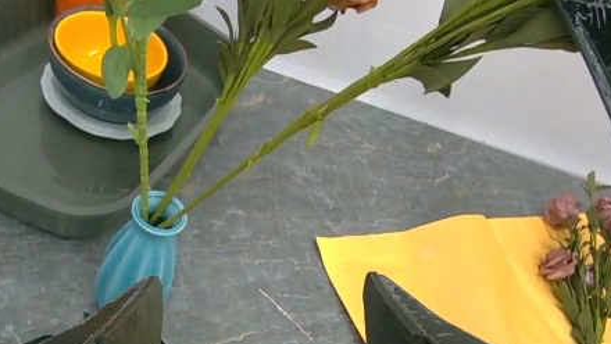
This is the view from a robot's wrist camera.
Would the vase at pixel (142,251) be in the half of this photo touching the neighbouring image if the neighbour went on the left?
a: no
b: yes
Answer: b
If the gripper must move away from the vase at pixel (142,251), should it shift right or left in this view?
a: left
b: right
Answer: b
